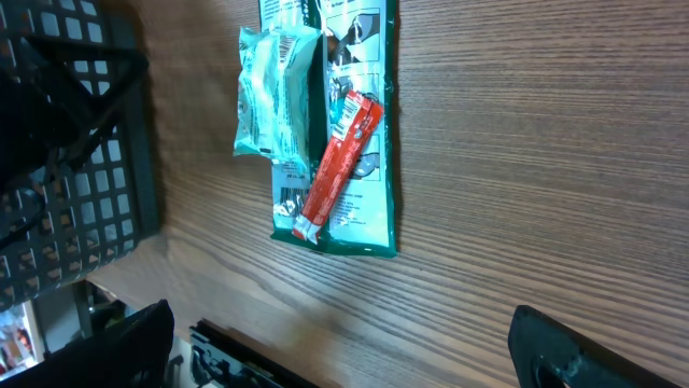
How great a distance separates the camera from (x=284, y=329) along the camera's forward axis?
1.379 feet

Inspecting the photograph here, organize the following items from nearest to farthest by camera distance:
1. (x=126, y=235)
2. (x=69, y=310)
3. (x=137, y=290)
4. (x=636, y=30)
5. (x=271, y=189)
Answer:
1. (x=636, y=30)
2. (x=271, y=189)
3. (x=126, y=235)
4. (x=137, y=290)
5. (x=69, y=310)

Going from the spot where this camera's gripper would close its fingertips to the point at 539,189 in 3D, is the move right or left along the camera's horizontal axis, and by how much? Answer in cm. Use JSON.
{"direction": "right", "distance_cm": 13.7}

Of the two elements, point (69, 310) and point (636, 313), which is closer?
point (636, 313)

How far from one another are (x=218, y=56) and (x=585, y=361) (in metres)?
0.408

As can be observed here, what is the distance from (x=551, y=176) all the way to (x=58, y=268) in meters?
0.521

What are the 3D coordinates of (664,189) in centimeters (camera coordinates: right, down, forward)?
(19.0, -0.2, 20.3)

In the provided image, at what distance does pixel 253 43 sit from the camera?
293 mm

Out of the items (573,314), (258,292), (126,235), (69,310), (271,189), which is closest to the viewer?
(573,314)

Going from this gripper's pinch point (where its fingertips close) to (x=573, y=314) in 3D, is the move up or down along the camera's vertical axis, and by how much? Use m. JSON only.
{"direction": "down", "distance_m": 0.050}

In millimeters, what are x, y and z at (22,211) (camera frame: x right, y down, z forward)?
(-337, 20, 365)

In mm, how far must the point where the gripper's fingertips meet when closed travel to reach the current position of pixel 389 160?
205

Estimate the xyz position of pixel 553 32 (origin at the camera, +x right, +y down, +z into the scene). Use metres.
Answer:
(0.133, -0.100, 0.216)

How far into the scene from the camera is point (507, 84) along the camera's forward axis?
0.774 ft

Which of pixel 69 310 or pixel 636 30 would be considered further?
pixel 69 310

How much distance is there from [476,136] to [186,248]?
1.382 ft

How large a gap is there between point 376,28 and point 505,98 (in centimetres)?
10.9

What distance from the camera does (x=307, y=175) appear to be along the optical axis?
0.333 m

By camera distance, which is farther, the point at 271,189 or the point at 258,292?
the point at 258,292

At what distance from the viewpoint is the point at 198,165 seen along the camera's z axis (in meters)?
0.443

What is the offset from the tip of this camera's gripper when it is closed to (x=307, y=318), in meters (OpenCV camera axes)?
(-0.038, 0.107, 0.300)

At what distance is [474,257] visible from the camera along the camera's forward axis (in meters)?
0.275

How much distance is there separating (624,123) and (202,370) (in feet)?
1.797

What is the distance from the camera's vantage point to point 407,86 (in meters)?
0.274

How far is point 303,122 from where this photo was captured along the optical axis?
12.17 inches

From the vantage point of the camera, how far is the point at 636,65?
7.81 inches

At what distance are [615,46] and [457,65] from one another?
91mm
